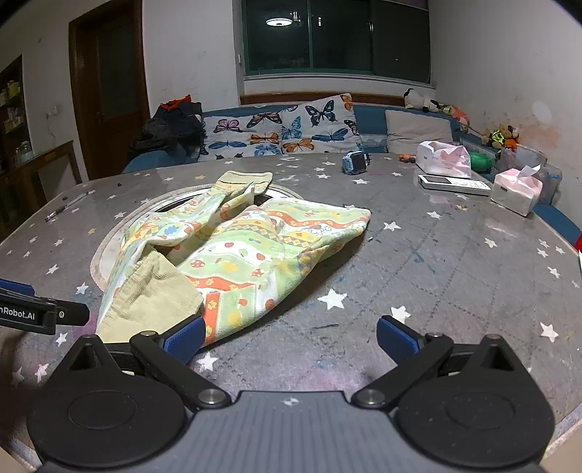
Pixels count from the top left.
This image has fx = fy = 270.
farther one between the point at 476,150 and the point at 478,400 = point at 476,150
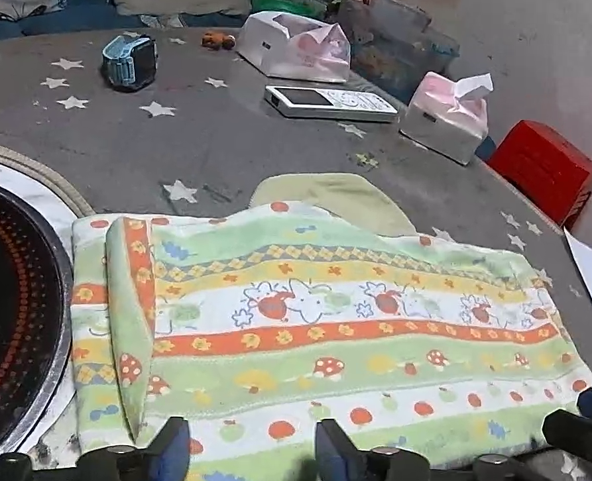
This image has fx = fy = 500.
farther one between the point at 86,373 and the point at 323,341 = point at 323,341
